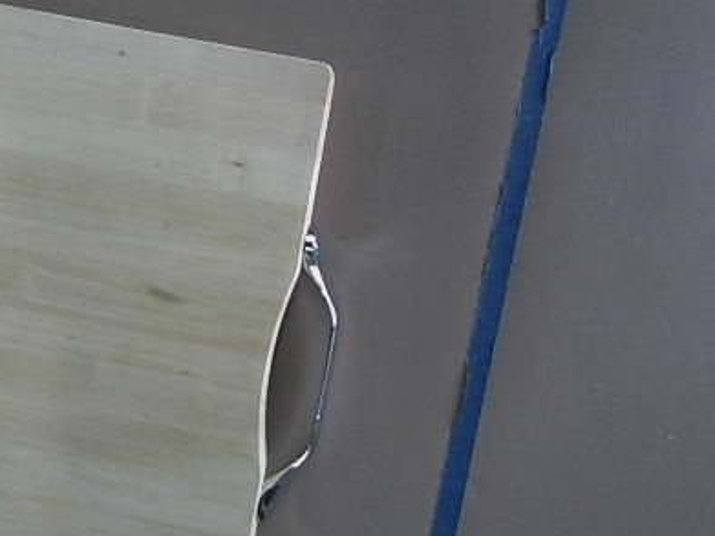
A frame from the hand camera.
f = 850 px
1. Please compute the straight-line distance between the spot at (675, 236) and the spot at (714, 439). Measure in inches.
3.2 in
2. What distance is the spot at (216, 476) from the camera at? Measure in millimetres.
335 mm
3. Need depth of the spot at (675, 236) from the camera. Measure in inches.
13.1 in
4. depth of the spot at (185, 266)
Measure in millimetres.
327 mm
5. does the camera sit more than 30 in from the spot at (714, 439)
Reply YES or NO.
NO
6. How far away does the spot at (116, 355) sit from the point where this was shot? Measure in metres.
0.331 m
